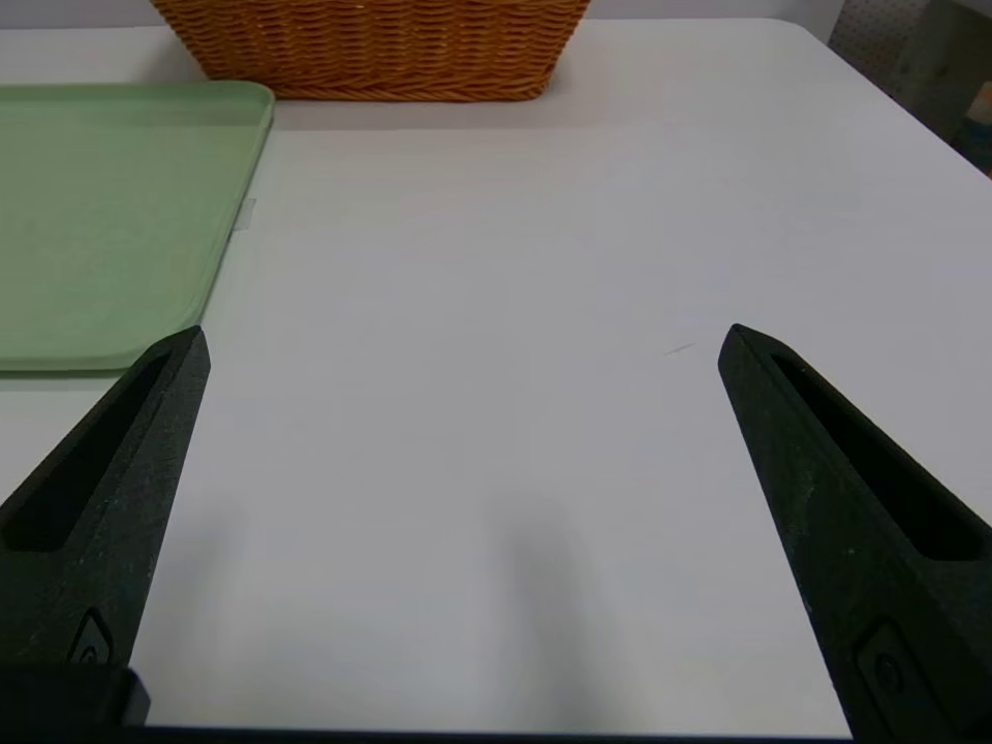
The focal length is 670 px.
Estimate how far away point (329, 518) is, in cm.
21.4
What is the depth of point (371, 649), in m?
0.184
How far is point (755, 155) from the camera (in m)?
0.380
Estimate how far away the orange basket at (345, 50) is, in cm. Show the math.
Actual span ≈ 23.1 cm
Edge pixels: (189, 50), (561, 50)
Span in the image = 561 - 189 = 372 px
Depth = focal length * actual span / span in the image = 670 * 23.1 / 372 = 41.6 cm
